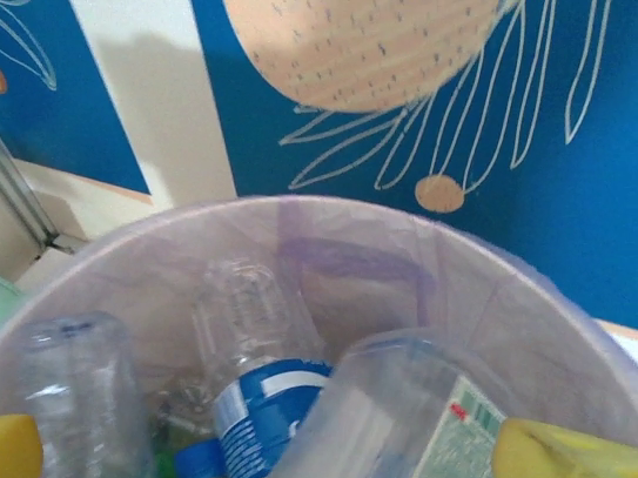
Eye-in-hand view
What is the depth gap between the gripper fingertips and the bin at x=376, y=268, along the approach direction only? 14.3 centimetres.
Where's the bin relative to the claw, left or right? Right.
Would the gripper still be short of the crushed blue-labelled bottle at x=267, y=318 after advancing 20 centimetres in the direction it points? No.
